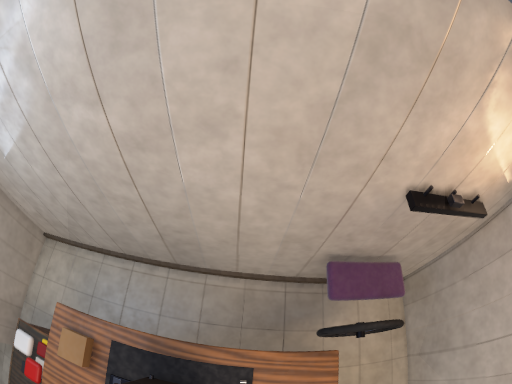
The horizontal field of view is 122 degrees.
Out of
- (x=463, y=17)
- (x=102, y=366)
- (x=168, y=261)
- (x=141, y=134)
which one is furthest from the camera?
(x=168, y=261)

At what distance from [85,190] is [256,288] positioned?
1.76 meters

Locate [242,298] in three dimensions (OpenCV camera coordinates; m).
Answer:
(-0.131, 1.035, 2.182)

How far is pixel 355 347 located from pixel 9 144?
3366 millimetres

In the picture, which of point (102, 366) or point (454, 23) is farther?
point (102, 366)

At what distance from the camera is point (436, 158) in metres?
0.89

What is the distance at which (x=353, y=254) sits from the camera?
5.814 feet

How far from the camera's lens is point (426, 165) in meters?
0.94

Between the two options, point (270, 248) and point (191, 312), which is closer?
point (270, 248)

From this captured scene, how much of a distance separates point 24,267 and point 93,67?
9.051 feet

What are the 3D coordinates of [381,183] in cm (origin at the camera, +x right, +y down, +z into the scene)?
(61.6, -4.2, 107.2)

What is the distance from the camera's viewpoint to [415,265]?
2.01 meters

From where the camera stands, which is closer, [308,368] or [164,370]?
[164,370]

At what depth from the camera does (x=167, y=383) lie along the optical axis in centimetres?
101.9

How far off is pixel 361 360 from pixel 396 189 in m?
1.88

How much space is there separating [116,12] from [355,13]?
0.71 metres

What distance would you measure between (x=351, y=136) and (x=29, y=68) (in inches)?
55.47

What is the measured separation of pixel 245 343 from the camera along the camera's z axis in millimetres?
1917

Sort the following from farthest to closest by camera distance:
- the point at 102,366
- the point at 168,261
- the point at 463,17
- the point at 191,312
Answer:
1. the point at 168,261
2. the point at 191,312
3. the point at 102,366
4. the point at 463,17

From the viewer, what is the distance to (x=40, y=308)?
1.72 meters

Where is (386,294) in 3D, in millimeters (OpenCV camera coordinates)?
(958, 752, 1478)

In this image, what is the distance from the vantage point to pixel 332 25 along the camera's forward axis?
54.6 centimetres

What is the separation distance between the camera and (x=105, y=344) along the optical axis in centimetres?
116.8
